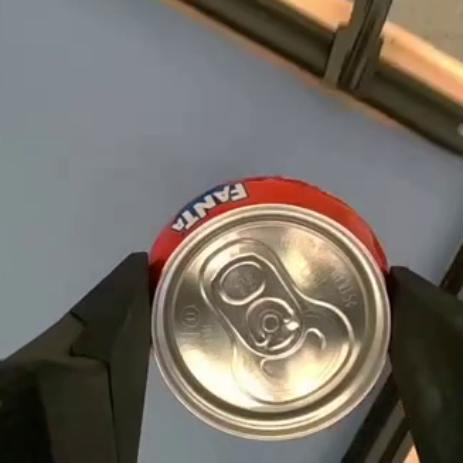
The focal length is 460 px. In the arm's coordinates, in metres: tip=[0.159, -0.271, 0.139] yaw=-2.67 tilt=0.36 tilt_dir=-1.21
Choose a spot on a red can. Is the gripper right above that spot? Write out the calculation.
Red can: at (269, 313)
Where the gripper would land: (278, 288)
Gap right in the image ~ -0.004 m
Gap up in the image ~ -0.003 m
Image right, in the arm's axes = (cos(yaw), sin(yaw)) = (cos(-2.67), sin(-2.67)) = (-0.891, -0.454)
Image up, in the arm's axes = (-sin(yaw), cos(yaw)) = (0.454, -0.891)
Move = gap right * image right + gap up * image up = -0.004 * (-0.891, -0.454) + (-0.003) * (0.454, -0.891) = (0.002, 0.004) m
Goal = tip + move = (0.159, -0.271) + (0.002, 0.004) = (0.161, -0.267) m
Distance to move = sqrt(0.002**2 + 0.004**2) = 0.004 m
Lined up (within 0.02 m)? 0.004 < 0.02, so yes
